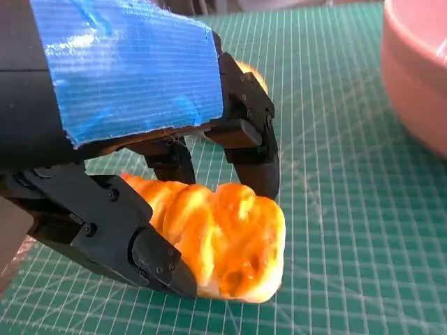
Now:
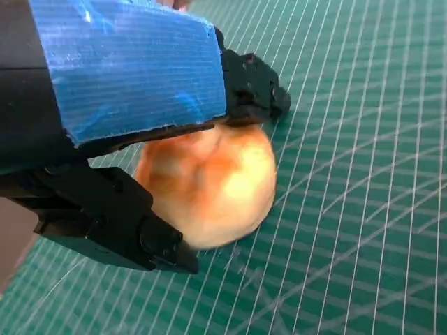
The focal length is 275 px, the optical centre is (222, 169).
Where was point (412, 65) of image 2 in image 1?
[319, 55]
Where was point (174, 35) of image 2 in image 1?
moved
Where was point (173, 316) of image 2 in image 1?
[217, 175]
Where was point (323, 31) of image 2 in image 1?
[268, 40]
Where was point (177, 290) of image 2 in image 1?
[215, 163]
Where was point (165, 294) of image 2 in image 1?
[208, 167]
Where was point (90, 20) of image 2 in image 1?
moved
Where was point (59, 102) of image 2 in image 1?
on the gripper
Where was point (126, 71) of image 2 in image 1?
on the gripper
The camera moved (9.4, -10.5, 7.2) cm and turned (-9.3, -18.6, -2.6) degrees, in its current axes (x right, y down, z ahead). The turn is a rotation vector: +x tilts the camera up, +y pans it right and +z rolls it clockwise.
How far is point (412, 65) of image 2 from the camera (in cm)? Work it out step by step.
Same point in image 1: (319, 55)
Lens distortion: small
Without the rotation = (319, 55) rotated by (9.3, 18.6, 2.6) degrees = (463, -26)
Shift in y = -26 - 65 = -91 px
Pixels from centre = -26 - 169 = -195 px
Depth = (focal length * move down - pixels from centre * move ahead) / shift = (275 * (-10.5) - (-195) * 7.2) / (-91) = (-2887.5 - (-1404)) / (-91) = -1483.5 / (-91) = 16.3 cm
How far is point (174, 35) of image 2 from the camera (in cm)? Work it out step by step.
Same point in image 1: it moved, so can't triangulate
Depth ~ 7.0 cm
